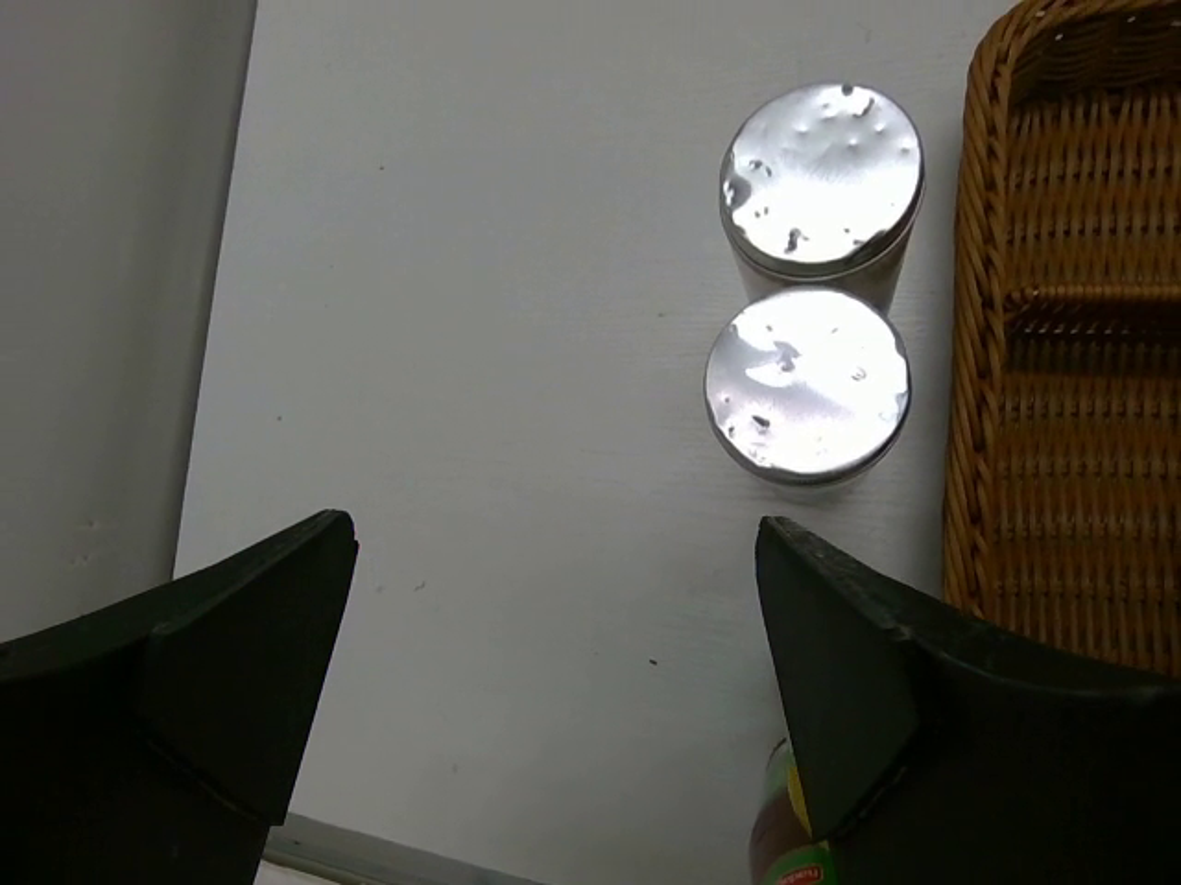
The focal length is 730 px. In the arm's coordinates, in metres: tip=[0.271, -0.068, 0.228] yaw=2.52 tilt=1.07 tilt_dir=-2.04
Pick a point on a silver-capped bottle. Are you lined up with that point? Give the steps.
Silver-capped bottle: pixel (822, 170)
Going straight down, the gripper lands at: (691, 551)
Gap right in the picture ≈ 0.061 m
Gap up in the picture ≈ 0.107 m
Picture right, in the arm's axes = (cos(yaw), sin(yaw)) = (cos(2.52), sin(2.52)) = (-0.813, 0.582)
Picture up, in the arm's axes = (-sin(yaw), cos(yaw)) = (-0.582, -0.813)
Move = gap right × picture right + gap up × picture up = 0.061 × (-0.813, 0.582) + 0.107 × (-0.582, -0.813) = (-0.112, -0.051) m
New position = tip + move = (0.271, -0.068) + (-0.112, -0.051) = (0.159, -0.119) m
Length of the move = √((-0.112)² + (-0.051)²) = 0.123 m
Lined up (within 0.02 m)? 0.123 ≥ 0.02, so no
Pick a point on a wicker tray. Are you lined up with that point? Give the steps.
Wicker tray: pixel (1063, 456)
Going straight down, the gripper lands at: (691, 551)
Gap right in the picture ≈ 0.163 m
Gap up in the picture ≈ 0.039 m
Picture right, in the arm's axes = (cos(yaw), sin(yaw)) = (cos(2.52), sin(2.52)) = (-0.813, 0.582)
Picture up, in the arm's axes = (-sin(yaw), cos(yaw)) = (-0.582, -0.813)
Move = gap right × picture right + gap up × picture up = 0.163 × (-0.813, 0.582) + 0.039 × (-0.582, -0.813) = (-0.155, 0.063) m
New position = tip + move = (0.271, -0.068) + (-0.155, 0.063) = (0.116, -0.005) m
Length of the move = √((-0.155)² + 0.063²) = 0.167 m
Lined up (within 0.02 m)? 0.167 ≥ 0.02, so no
